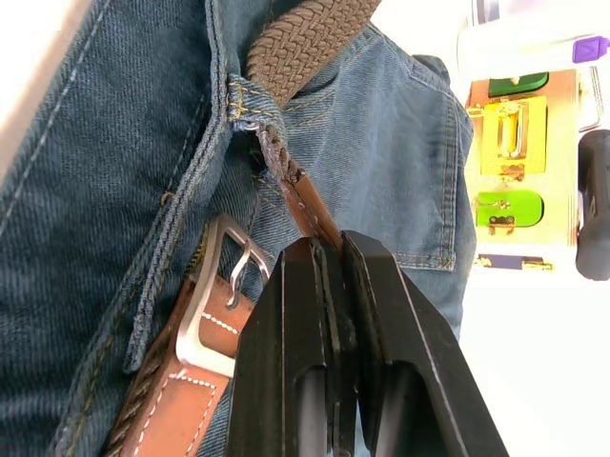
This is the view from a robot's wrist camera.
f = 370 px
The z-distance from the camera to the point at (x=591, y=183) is 41.7 cm.
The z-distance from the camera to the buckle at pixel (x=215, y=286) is 10.1 cm.
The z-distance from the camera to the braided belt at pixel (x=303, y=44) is 12.4 cm.
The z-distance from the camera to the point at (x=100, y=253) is 8.7 cm.
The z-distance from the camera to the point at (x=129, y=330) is 8.9 cm.
